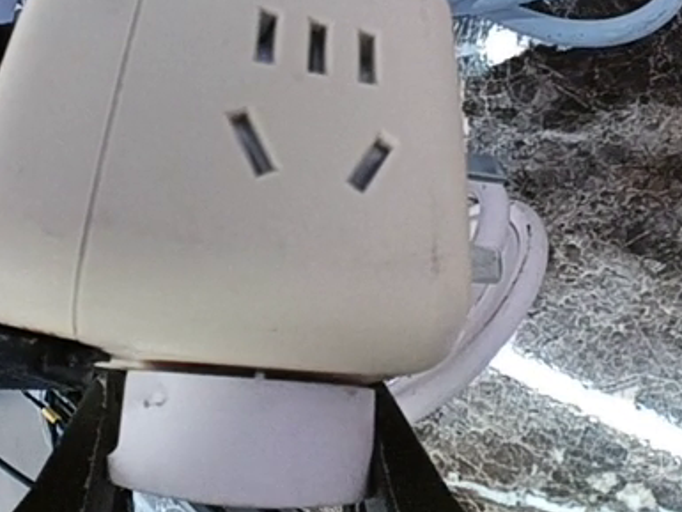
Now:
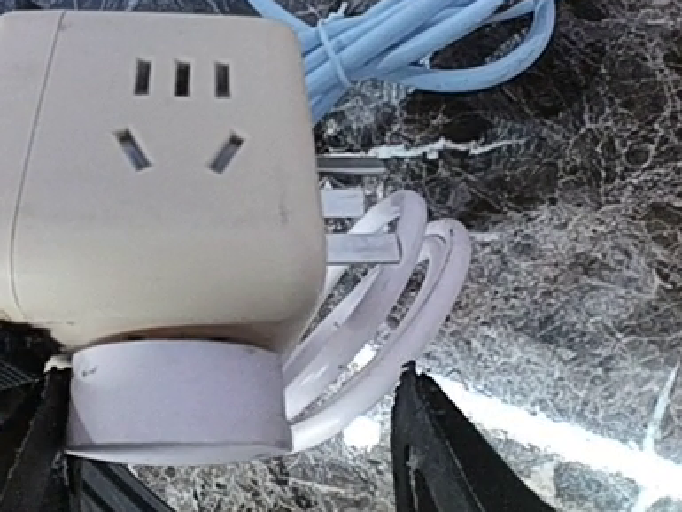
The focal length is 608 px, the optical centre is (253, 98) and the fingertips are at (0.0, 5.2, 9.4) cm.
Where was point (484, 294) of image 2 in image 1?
[570, 200]
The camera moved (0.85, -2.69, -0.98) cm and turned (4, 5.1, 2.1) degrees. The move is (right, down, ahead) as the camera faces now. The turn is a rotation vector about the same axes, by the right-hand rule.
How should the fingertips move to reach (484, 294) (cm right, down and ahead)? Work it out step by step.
Same point in image 1: (570, 200)
Lens distortion: too large to triangulate
Depth by eye ≈ 20.0 cm
Right of the camera ≈ 8.3 cm
Down from the camera ≈ 7.0 cm
Offset = (right, down, depth) - fingertips = (8.3, 7.0, 20.0) - (0.0, 5.2, 9.4) = (8.3, 1.8, 10.6) cm
Would closing now pinch that exact spot? no
